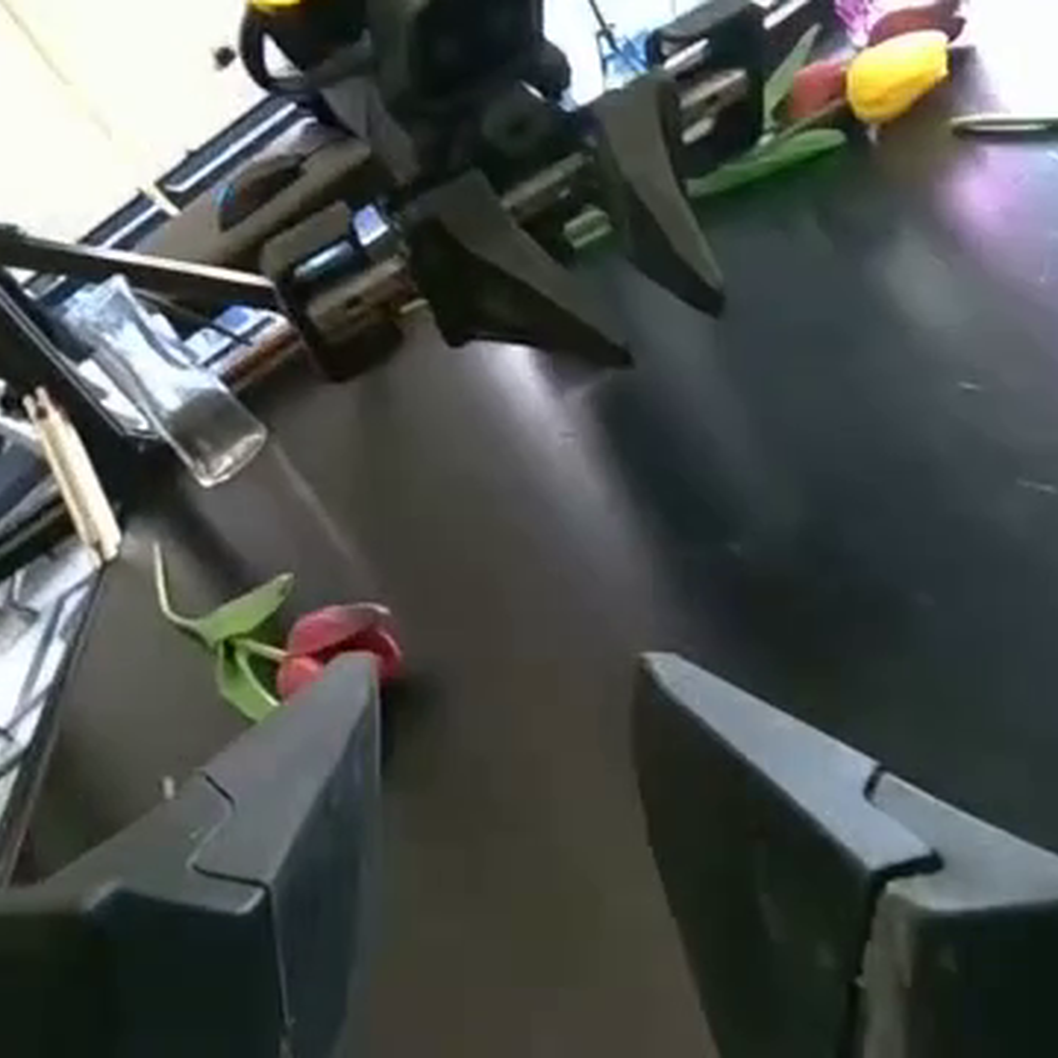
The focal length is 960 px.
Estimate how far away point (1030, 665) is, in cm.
22.7
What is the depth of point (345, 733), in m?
0.081
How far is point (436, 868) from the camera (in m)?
0.286
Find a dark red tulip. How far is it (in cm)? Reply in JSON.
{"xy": [342, 630], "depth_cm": 35.6}
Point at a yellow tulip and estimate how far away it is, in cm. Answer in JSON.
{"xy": [897, 69], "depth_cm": 47.5}
